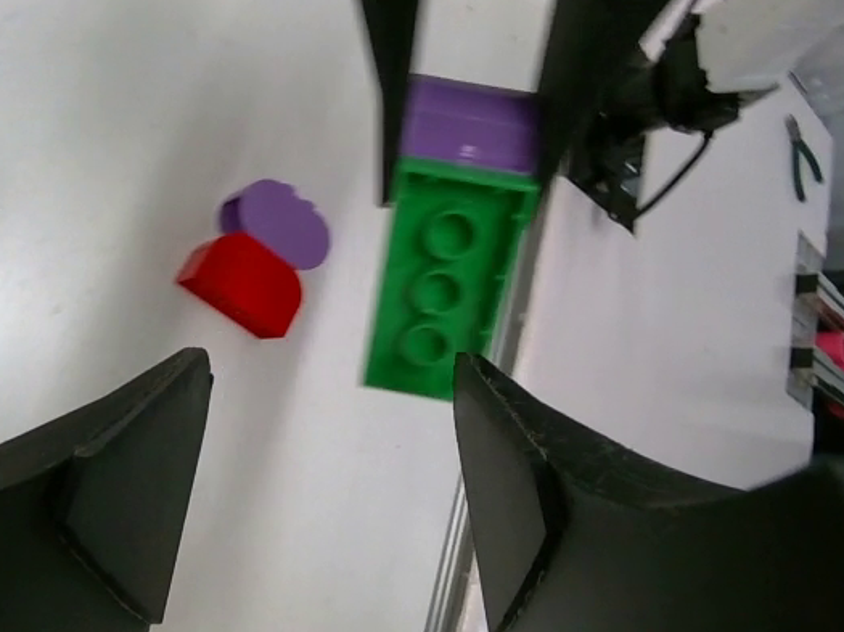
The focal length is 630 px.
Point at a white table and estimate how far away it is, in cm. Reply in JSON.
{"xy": [24, 145], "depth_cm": 32.0}
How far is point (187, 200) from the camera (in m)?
0.37
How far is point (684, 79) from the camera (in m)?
0.51
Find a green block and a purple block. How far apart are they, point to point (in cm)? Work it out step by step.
Green block: at (444, 282), depth ≈ 16.3 cm
Purple block: at (473, 119), depth ≈ 15.4 cm
Offset in the image plane ≈ 4.0 cm
Depth offset = 16.3 − 15.4 = 0.9 cm
Straight-line distance = √(offset in the image plane² + depth offset²) = √(4.0² + 0.9²) = 4.1 cm
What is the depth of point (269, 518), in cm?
38.1
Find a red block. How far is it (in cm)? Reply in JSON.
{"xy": [240, 285], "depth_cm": 34.8}
